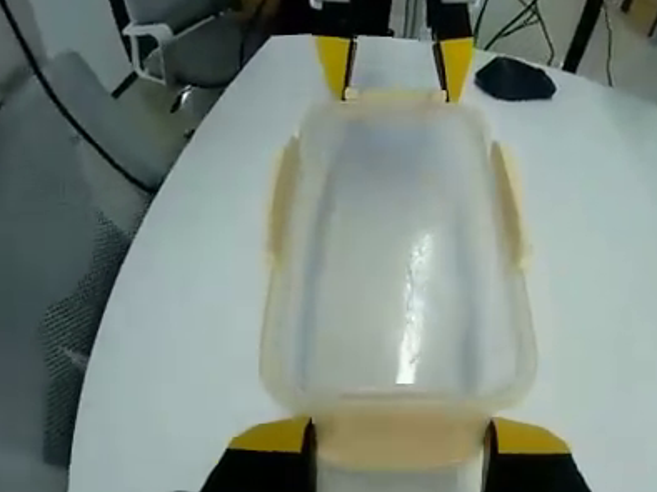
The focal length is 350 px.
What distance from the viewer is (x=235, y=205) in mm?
282

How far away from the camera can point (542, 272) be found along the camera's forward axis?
224 mm

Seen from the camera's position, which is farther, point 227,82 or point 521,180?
point 227,82

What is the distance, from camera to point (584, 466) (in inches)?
5.83

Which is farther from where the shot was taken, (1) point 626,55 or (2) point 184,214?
(1) point 626,55

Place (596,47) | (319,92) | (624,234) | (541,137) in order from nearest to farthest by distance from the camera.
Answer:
1. (624,234)
2. (541,137)
3. (319,92)
4. (596,47)

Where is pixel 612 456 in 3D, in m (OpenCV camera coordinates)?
(0.182, 0.146, 0.145)

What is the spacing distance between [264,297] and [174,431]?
4.49 inches

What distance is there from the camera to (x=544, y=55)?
1.646 metres

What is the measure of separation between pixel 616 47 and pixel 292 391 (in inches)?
139.62

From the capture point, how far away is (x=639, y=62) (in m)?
1.825

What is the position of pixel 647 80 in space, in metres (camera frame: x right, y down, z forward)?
(2.428, -1.363, 1.663)

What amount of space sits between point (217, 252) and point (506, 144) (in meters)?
0.275

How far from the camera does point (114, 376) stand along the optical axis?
21.6 centimetres

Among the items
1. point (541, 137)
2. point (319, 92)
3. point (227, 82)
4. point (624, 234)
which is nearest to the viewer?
point (624, 234)

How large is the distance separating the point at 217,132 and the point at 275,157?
8.3cm

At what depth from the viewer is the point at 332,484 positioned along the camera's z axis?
171mm

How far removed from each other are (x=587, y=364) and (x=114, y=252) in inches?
15.59

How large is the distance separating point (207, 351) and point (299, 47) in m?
0.393

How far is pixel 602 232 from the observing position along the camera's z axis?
23.5 centimetres

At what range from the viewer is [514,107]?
32.5cm

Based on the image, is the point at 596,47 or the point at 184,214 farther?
the point at 596,47

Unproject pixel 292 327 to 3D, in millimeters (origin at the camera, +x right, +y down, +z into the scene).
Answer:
(-21, 46, 196)
